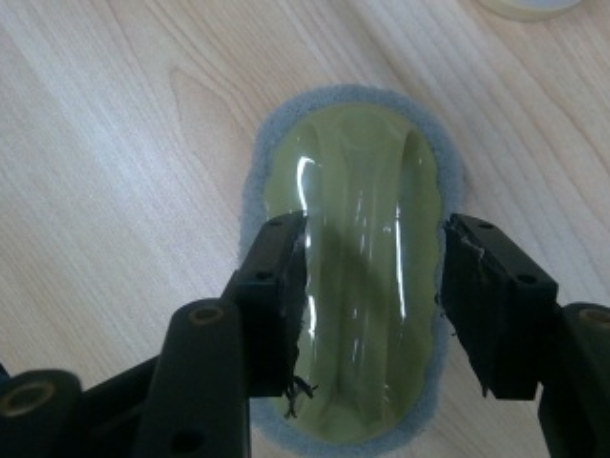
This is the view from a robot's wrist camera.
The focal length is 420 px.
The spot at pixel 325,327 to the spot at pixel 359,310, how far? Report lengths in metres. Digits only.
0.012
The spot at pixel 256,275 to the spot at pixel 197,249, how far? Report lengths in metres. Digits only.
0.101
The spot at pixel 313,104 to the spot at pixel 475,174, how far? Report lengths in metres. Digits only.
0.073
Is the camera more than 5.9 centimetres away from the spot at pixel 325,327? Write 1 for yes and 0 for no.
1
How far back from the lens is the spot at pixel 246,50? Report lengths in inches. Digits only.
6.7
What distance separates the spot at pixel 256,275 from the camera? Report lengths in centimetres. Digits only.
7.9
